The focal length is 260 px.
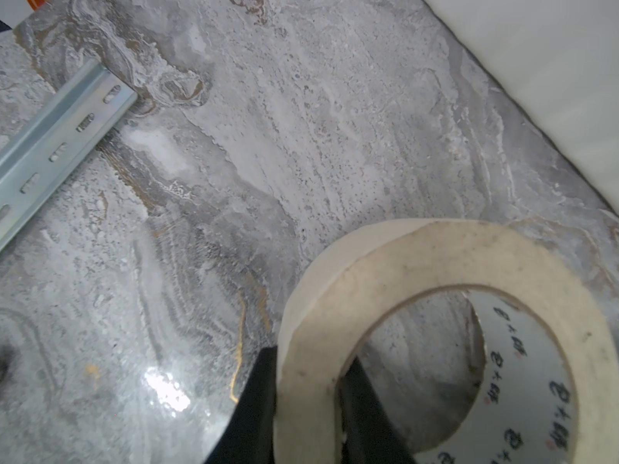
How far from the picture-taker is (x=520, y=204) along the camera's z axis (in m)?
0.14

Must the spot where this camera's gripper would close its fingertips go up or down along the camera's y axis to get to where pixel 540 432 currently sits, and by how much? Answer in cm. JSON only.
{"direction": "down", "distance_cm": 2.5}

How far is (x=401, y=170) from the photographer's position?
0.460 ft

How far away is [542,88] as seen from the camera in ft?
0.41

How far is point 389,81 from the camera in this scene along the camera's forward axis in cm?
14.5

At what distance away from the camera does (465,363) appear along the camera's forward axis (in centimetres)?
13.2

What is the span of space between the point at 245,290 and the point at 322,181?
0.215 feet

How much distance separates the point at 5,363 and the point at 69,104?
12.2cm

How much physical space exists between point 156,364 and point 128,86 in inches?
5.43

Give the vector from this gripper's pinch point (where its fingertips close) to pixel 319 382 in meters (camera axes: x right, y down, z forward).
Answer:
(0.003, -0.003, -0.016)

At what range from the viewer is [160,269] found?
0.13 m

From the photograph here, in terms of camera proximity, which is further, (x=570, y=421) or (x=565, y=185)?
(x=565, y=185)

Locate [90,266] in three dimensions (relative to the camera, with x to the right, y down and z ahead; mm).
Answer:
(-109, 16, 131)

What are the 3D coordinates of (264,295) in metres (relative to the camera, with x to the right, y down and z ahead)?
(-0.023, 0.029, 0.132)

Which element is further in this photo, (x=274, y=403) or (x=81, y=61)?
(x=81, y=61)

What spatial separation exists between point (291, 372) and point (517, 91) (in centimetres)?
16.8

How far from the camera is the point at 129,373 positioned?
12.7 centimetres

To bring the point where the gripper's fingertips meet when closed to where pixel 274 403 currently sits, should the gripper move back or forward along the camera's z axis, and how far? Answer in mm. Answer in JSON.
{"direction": "back", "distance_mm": 18}

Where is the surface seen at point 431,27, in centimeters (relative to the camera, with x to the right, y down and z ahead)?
(7.3, -11.4, 14.9)

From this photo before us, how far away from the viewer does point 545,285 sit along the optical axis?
8.4 cm

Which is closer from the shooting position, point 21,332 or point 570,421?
point 570,421

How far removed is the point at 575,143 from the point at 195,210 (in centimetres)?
19.5

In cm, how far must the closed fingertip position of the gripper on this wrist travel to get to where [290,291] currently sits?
4.0

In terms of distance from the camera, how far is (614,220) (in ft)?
0.46

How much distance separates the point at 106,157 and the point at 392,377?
0.593 feet
